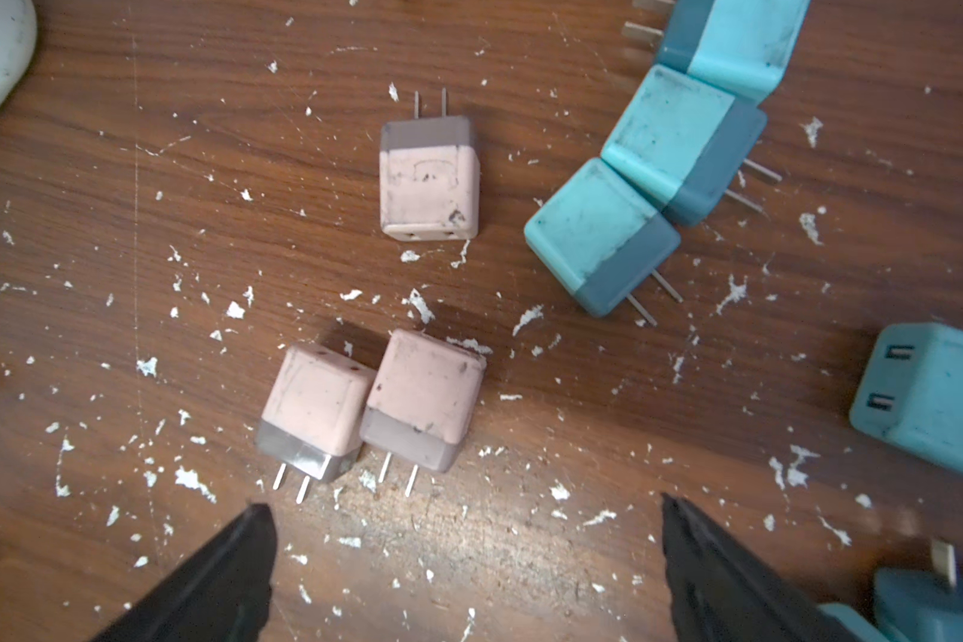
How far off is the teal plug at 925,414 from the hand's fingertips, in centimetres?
16.0 cm

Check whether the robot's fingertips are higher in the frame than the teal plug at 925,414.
no

